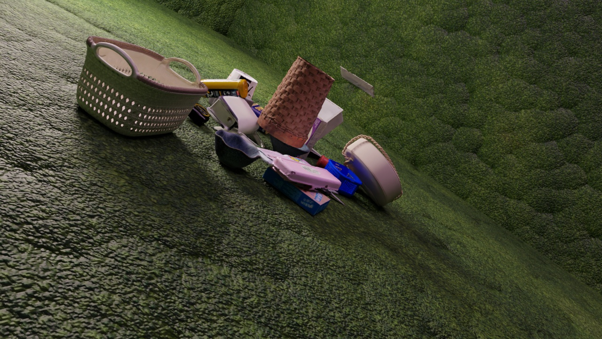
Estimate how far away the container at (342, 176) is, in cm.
127.9
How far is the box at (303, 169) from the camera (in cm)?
103.2
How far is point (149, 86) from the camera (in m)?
0.77
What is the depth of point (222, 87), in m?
1.22
